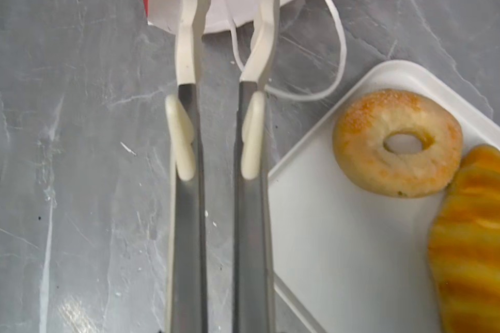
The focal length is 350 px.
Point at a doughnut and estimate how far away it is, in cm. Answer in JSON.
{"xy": [387, 114], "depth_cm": 27.1}
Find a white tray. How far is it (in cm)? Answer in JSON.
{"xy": [348, 236], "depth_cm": 27.8}
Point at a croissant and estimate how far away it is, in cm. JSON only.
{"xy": [497, 273], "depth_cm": 22.3}
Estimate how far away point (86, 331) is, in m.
0.270
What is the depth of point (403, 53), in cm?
33.1
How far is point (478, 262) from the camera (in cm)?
22.8
